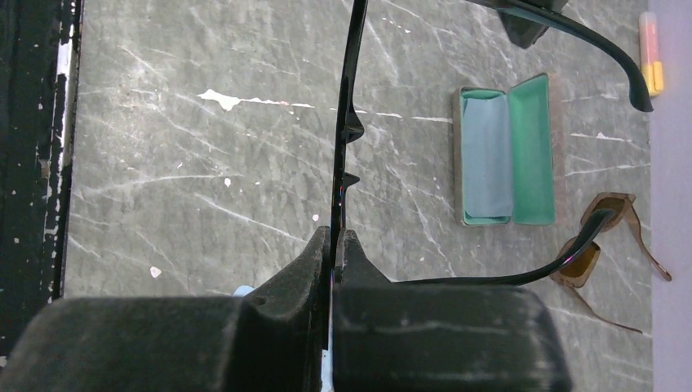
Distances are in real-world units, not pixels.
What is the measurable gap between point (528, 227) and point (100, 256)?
46.8cm

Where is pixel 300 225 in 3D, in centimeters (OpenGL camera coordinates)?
(-5.4, -3.3, -36.9)

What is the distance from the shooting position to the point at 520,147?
0.404m

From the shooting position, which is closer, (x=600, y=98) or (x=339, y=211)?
(x=339, y=211)

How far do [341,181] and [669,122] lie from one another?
1.864 ft

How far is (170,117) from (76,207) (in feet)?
0.380

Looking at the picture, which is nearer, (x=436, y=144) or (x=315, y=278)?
(x=315, y=278)

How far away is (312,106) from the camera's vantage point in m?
0.377

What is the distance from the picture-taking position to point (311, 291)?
0.081m

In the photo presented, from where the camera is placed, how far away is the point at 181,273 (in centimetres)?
33.7

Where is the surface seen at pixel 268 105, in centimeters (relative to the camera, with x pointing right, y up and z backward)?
(-8.6, 9.1, -36.5)

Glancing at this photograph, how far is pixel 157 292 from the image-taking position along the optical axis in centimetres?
33.1

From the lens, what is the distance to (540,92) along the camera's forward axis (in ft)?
1.218

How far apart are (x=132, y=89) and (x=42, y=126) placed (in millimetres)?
80

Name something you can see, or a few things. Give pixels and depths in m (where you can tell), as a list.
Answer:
- black sunglasses (349,131)
- soft blue cloth (488,156): 0.420 m
- matt green-lined case (534,147): 0.380 m

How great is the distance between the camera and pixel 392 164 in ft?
1.308

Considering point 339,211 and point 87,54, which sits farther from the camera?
point 87,54

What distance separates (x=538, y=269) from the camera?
17.23 inches
